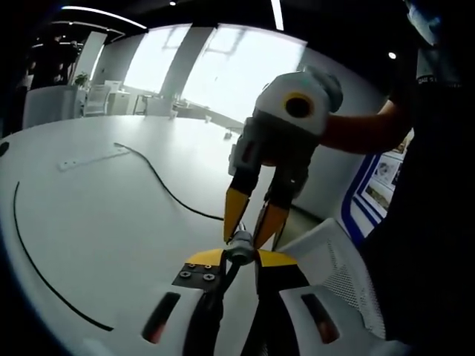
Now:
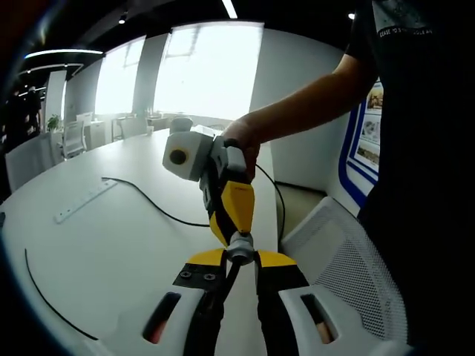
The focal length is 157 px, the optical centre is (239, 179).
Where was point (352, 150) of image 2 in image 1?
[361, 187]
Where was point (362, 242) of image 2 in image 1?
[355, 268]
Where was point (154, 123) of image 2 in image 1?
[178, 110]
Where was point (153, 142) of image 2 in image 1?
[173, 127]
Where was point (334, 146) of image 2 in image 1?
[344, 179]
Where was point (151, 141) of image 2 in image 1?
[172, 125]
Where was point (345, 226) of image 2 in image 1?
[342, 250]
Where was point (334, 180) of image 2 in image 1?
[336, 212]
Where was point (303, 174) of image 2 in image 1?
[308, 199]
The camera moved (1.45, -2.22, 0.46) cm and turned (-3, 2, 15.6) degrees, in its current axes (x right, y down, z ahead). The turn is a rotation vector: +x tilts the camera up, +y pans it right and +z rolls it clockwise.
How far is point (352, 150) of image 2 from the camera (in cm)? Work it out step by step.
Match in image 1: (361, 187)
Lens distortion: too large to triangulate
Depth ≈ 162.6 cm
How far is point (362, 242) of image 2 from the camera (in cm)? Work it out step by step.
Match in image 1: (355, 268)
Lens distortion: too large to triangulate
Depth ≈ 18.1 cm
